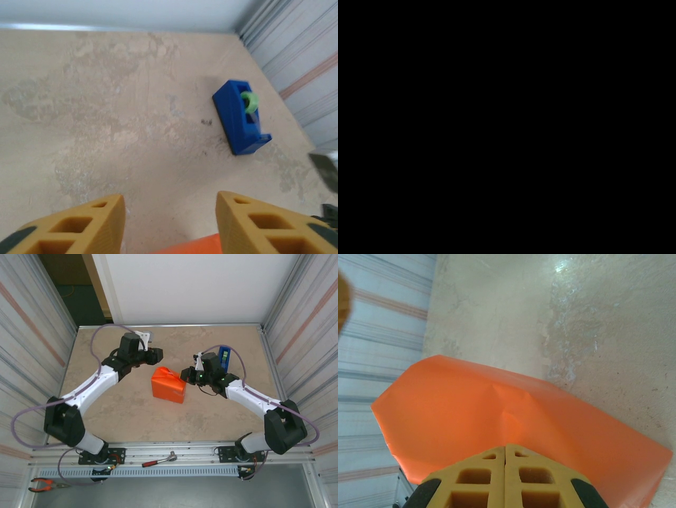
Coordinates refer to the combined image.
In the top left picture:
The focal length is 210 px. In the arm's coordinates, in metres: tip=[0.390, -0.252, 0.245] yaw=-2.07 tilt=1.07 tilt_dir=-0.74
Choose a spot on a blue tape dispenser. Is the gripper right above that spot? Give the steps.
Blue tape dispenser: pixel (240, 117)
Where the gripper would land: (98, 236)
Offset right in the image ~ 0.233 m
Offset up in the image ~ 0.217 m
Image right, in the arm's axes = (cos(yaw), sin(yaw)) = (cos(-2.07), sin(-2.07)) = (-0.479, -0.878)
Image up, in the arm's axes = (-sin(yaw), cos(yaw)) = (0.878, -0.479)
Move = offset right * image right + offset up * image up = 0.233 * (-0.479, -0.878) + 0.217 * (0.878, -0.479) = (0.079, -0.309) m
New position = tip + move = (0.390, -0.252) + (0.079, -0.309) = (0.469, -0.561) m
Length of the move = sqrt(0.079**2 + (-0.309)**2) = 0.319 m
Lined up (within 0.02 m)? 0.319 >= 0.02, so no
